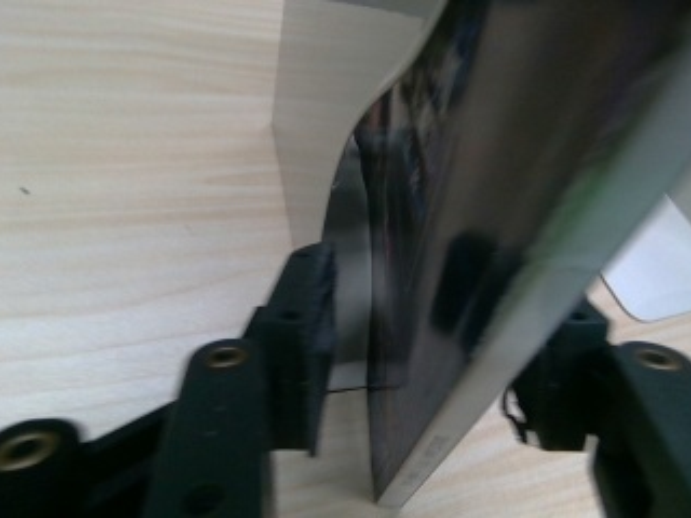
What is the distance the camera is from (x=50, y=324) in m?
0.148

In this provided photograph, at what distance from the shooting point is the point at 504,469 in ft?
0.487

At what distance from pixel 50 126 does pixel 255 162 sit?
0.272 ft

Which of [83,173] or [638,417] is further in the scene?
[83,173]

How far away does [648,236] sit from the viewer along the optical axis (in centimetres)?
23.8

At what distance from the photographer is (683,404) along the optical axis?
0.058 m

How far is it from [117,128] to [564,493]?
222 millimetres

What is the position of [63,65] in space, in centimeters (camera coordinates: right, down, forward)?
(-13.0, -8.9, 22.1)

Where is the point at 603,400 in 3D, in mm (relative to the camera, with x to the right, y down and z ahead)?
(40, 22, 71)

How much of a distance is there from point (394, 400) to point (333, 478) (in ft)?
0.179

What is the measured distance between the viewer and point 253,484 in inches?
1.97

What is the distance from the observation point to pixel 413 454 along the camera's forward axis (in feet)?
0.275

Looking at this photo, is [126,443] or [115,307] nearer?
[126,443]

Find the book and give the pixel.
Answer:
(478, 216)

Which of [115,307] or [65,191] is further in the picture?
[65,191]

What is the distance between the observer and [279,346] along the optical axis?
0.077 m

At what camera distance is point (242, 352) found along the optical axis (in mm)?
73

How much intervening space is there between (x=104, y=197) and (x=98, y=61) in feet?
0.297
